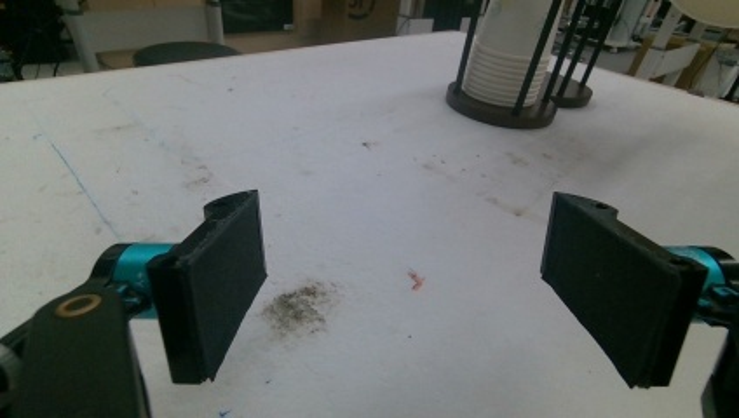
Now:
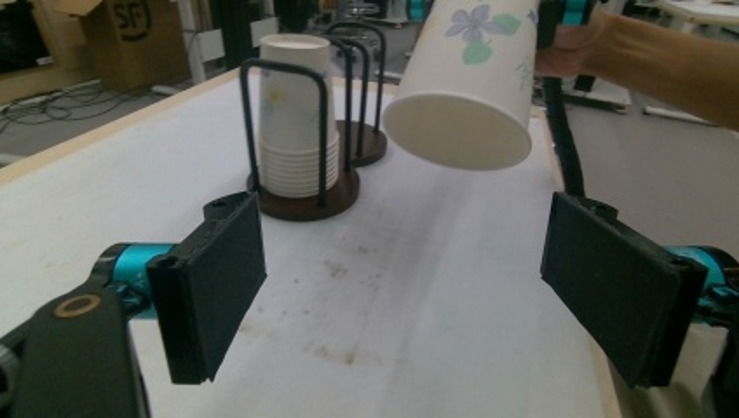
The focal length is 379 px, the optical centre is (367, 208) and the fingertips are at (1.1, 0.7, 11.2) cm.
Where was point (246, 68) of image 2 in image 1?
out of view
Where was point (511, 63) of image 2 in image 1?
out of view
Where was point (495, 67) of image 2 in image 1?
out of view
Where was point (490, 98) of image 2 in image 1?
out of view
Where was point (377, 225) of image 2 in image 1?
[566, 146]
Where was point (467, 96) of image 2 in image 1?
out of view
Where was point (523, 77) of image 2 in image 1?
out of view
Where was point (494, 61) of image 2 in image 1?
out of view
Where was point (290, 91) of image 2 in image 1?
out of view
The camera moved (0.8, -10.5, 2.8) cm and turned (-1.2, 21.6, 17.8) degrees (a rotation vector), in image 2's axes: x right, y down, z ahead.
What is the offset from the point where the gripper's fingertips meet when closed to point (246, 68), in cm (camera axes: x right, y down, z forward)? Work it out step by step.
In image 1: out of view, so can't triangulate
Depth ≈ 27.2 cm
Right of the camera = (x − centre x) × depth ÷ focal length = (246 − 367) × 27.2 ÷ 379 = -8.7 cm
Down from the camera = (y − centre y) × depth ÷ focal length = (68 − 208) × 27.2 ÷ 379 = -10.0 cm
From the fingertips = (right, down, depth) − fingertips = (-8.7, -10.0, 27.2) − (1.1, 0.7, 11.2) = (-9.8, -10.7, 16.0) cm
Between the fingers? no
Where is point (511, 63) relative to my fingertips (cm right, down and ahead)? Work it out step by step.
In image 1: out of view, so can't triangulate
Depth ≈ 15.3 cm
Right of the camera = (x − centre x) × depth ÷ focal length = (511 − 367) × 15.3 ÷ 379 = 5.8 cm
Down from the camera = (y − centre y) × depth ÷ focal length = (63 − 208) × 15.3 ÷ 379 = -5.9 cm
From the fingertips = (right, down, depth) − fingertips = (5.8, -5.9, 15.3) − (1.1, 0.7, 11.2) = (4.7, -6.6, 4.1) cm
Between the fingers? no
